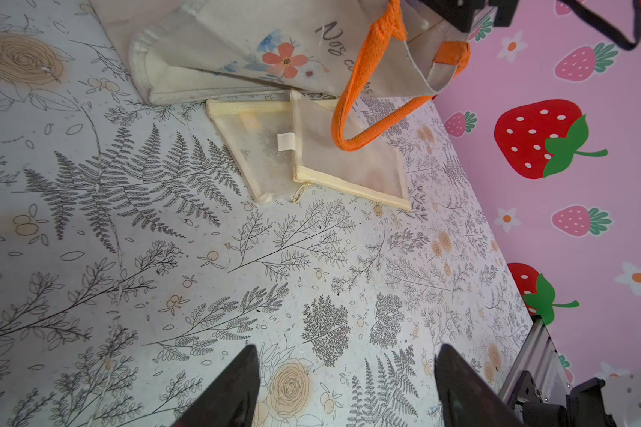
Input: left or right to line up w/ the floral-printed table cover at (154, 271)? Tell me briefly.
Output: Left, that's it.
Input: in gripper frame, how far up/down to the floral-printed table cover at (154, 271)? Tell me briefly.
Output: Go 1.4 inches down.
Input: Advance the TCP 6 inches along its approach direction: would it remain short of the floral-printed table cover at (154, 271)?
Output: No
